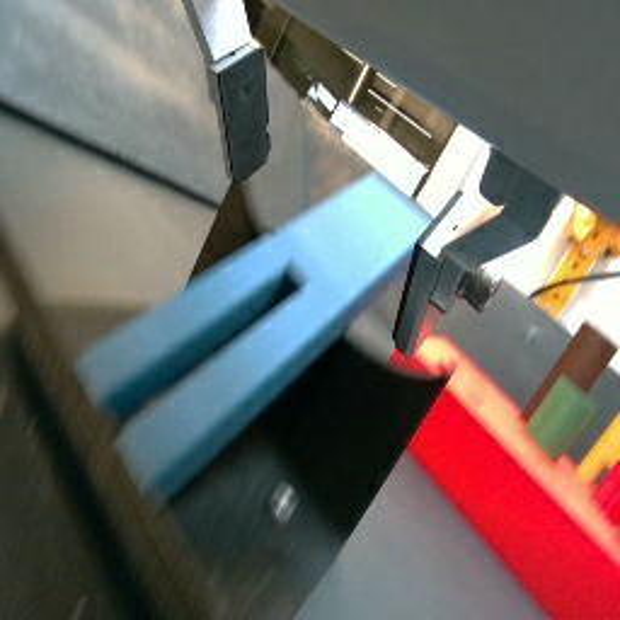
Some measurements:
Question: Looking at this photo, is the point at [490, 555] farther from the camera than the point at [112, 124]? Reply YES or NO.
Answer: NO

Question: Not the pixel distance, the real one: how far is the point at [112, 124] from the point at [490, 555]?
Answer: approx. 37.8 centimeters

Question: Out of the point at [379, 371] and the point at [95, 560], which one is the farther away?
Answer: the point at [379, 371]

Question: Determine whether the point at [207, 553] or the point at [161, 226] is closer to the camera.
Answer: the point at [207, 553]

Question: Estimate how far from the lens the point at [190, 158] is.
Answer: approx. 39.2 centimeters

